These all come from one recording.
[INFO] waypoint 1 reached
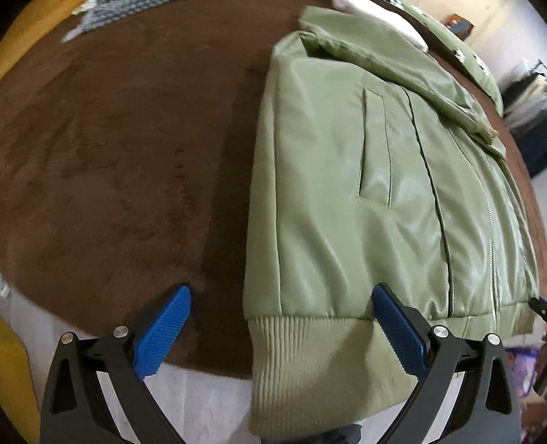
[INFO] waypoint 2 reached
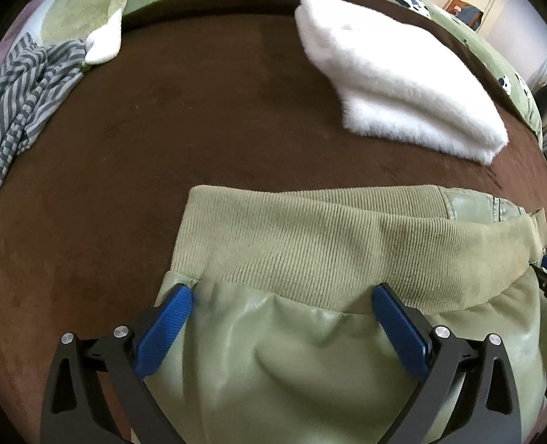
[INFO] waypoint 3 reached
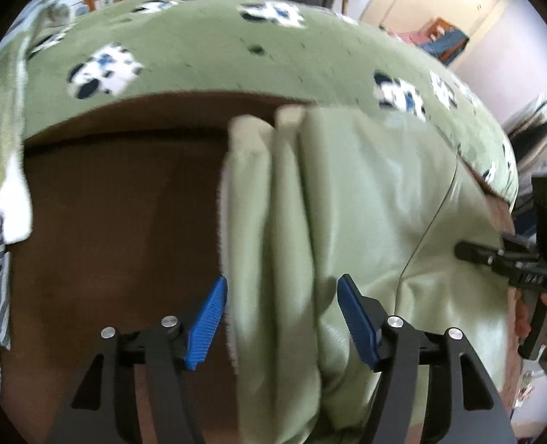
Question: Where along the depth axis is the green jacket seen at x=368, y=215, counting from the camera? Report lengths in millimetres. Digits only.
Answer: 145

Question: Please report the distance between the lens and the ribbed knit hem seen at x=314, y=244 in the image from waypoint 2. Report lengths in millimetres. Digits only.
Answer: 116

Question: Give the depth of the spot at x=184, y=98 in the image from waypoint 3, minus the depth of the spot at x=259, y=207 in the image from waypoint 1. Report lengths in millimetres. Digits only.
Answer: 88

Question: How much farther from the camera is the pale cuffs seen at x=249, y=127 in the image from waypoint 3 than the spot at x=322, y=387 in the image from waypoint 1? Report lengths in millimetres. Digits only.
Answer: 93

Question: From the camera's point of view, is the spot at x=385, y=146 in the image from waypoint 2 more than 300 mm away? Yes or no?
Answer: No

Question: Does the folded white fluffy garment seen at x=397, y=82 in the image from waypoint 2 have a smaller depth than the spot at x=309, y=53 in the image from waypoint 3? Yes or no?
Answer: Yes

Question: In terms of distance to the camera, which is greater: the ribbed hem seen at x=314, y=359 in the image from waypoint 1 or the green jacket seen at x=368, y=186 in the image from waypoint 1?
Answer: green jacket

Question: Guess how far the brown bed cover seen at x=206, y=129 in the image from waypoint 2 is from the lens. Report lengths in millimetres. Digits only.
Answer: 170

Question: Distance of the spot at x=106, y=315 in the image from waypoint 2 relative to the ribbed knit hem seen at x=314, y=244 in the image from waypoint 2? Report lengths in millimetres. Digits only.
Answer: 146

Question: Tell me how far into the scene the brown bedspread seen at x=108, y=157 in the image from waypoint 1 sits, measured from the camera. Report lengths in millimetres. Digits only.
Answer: 123

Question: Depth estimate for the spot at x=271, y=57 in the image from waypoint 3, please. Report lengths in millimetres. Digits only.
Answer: 197

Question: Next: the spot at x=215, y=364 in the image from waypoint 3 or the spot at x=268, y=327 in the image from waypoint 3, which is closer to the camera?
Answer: spot at x=268, y=327 in the image from waypoint 3

